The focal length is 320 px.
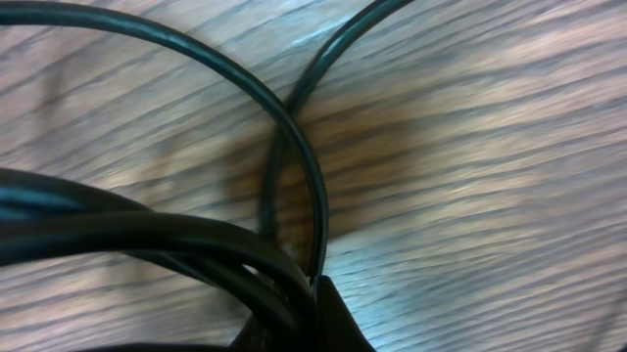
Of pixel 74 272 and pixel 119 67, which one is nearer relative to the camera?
pixel 119 67

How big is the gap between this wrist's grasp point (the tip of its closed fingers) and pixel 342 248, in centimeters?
2.3

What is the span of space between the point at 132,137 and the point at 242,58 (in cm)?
4.6

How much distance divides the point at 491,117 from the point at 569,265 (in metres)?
0.062

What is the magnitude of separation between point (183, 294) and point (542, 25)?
150 millimetres

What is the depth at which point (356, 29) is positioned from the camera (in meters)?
0.094

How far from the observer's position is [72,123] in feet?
0.347

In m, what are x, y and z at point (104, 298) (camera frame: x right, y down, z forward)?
(-0.081, 0.049, 0.123)

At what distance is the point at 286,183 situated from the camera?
10.8 centimetres

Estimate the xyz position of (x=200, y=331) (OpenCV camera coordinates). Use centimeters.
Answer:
(-4.4, 6.3, 12.5)

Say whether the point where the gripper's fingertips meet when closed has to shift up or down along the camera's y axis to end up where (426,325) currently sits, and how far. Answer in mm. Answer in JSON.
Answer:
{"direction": "down", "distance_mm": 23}

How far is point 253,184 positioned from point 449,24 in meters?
0.079

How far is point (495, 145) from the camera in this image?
102 millimetres

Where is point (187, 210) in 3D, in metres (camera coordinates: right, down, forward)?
(-0.043, 0.013, 0.112)

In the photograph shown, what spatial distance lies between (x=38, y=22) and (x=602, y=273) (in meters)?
0.204

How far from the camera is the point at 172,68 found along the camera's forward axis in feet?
0.329

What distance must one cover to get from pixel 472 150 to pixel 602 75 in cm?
4.2

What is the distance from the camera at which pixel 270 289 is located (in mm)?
74

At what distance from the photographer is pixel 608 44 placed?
0.093 metres

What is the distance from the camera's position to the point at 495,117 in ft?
0.327

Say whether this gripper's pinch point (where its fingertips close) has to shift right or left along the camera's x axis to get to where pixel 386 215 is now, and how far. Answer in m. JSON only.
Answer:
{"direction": "right", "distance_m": 0.026}

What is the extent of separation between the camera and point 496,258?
112mm

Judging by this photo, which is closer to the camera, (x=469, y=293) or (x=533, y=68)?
(x=533, y=68)

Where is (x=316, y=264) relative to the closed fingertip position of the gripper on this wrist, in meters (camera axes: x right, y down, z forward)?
(0.002, -0.003, 0.016)
